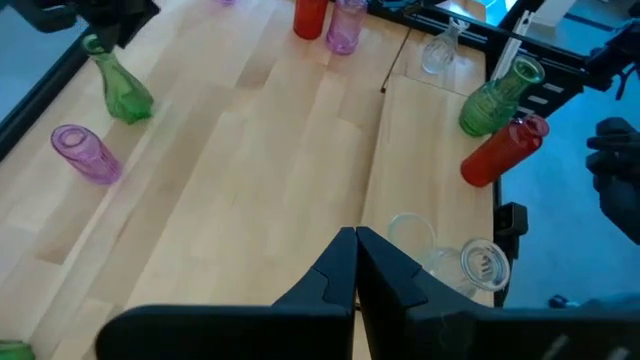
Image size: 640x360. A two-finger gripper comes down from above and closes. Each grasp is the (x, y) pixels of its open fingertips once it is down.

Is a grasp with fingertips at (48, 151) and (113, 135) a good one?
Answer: Yes

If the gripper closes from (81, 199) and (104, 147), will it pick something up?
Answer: No

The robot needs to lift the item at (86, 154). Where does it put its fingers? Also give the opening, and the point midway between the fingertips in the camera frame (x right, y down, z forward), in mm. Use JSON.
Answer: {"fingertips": [[76, 180], [91, 126]], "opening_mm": 82, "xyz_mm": [-312, -40, 419]}

